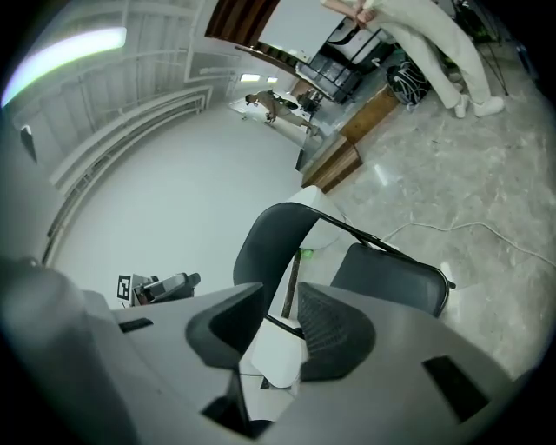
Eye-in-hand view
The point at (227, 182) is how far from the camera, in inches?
60.3 in or so.
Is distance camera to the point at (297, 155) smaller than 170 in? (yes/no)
Yes.
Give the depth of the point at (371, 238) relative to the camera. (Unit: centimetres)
Somewhere near 39.4 cm.
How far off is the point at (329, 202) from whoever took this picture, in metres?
1.029 m or so.
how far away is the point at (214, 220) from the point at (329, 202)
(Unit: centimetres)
The distance is about 111.1 cm.
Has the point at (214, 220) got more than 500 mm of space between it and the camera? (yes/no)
Yes.
